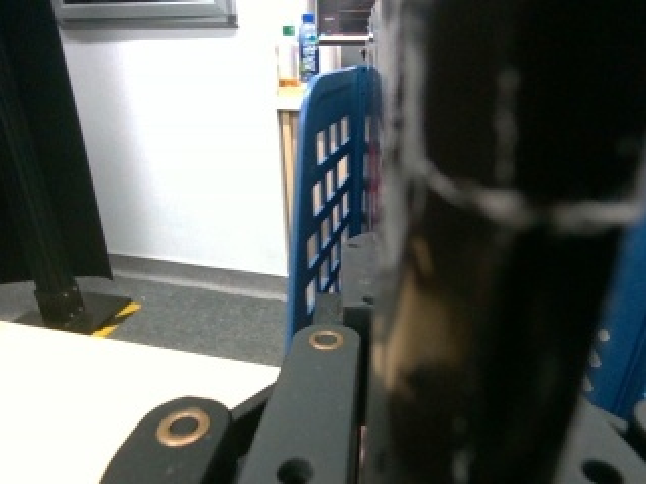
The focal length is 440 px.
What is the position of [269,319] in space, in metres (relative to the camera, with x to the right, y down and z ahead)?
(-0.181, 0.267, 1.517)

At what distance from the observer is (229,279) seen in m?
1.695

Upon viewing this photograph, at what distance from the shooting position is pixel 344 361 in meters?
0.072

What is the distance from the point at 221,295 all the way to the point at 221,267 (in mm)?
107

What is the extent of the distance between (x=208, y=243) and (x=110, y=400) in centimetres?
129.6

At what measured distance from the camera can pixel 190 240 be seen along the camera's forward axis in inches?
66.17

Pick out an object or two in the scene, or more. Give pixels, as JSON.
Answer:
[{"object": "magazine", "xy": [507, 202]}]

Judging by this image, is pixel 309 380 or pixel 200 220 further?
pixel 200 220

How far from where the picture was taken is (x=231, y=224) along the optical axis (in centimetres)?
159.7

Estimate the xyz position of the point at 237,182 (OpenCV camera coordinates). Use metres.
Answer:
(-0.290, -0.203, 1.516)

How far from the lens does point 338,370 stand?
0.071 m

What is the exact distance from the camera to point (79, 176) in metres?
1.379

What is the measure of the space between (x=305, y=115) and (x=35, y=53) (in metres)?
1.399

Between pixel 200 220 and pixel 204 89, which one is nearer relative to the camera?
pixel 204 89

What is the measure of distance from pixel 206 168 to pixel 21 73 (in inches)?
21.86

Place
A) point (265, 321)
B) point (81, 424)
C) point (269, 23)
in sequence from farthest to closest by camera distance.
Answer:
point (265, 321)
point (269, 23)
point (81, 424)

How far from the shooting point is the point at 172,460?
0.055 meters

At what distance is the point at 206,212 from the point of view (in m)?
1.602
